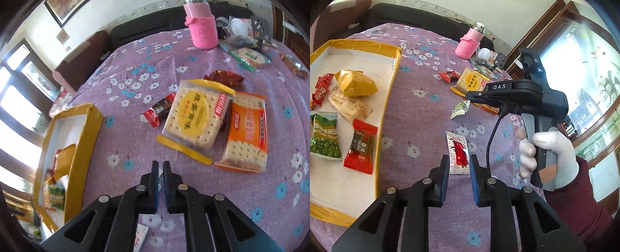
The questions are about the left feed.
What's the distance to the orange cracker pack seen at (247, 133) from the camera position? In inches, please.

Around 4.5in

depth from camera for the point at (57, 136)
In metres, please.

Around 0.283m

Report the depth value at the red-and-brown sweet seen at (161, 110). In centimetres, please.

Around 17.7cm

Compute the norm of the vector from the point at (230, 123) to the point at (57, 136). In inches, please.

Around 17.3in

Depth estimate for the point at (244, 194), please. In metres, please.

Around 0.100m

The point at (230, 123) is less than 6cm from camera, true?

No

